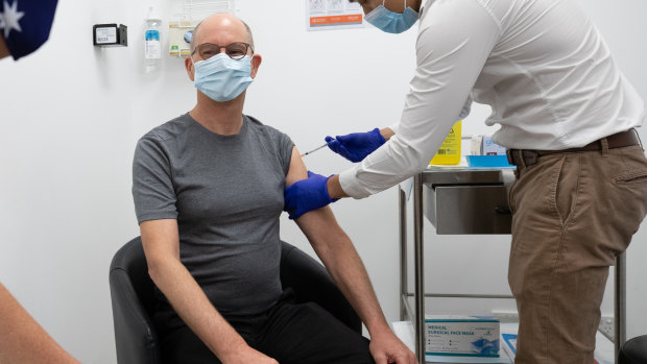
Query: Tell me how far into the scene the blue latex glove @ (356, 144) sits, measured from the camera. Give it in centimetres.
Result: It's 178.2 centimetres away.
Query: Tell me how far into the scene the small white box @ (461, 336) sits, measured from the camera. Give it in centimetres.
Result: It's 197.3 centimetres away.
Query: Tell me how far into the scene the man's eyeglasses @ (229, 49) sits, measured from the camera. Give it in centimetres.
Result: It's 153.7 centimetres away.
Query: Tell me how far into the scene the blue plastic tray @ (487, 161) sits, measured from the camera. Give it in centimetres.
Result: It's 176.3 centimetres away.
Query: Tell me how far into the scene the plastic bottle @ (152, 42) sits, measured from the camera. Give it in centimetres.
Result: It's 218.8 centimetres away.
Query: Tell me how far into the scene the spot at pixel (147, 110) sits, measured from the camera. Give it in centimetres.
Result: It's 228.5 centimetres away.
